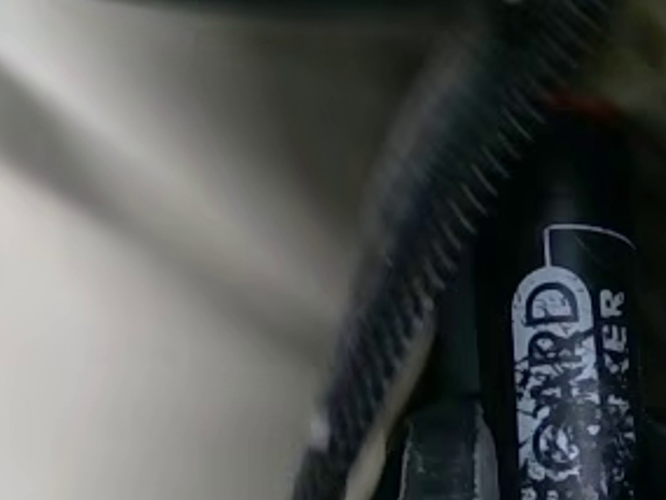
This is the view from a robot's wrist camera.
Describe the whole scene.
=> The left side is filled by a smooth, pale grey surface with a soft, darker diagonal band across it. A dark strip with a row of fine ridges or teeth runs diagonally from the top right towards the bottom, blurred in places. On the right is a black marker with scuffed white printing, with a bit of red near its upper end and other dark objects close by.
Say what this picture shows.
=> A blurry close-up shows a black marker with worn pale lettering on the right, beside a dark, ridged strip running diagonally in front of a pale grey surface.
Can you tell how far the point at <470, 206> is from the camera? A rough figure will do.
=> Around 8 cm
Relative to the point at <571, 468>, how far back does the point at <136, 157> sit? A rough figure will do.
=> Around 6 cm
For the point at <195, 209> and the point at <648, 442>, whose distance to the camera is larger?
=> The point at <195, 209>
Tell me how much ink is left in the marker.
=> I can't tell how much ink is left from the photo.
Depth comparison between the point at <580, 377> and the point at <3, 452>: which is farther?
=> The point at <3, 452>
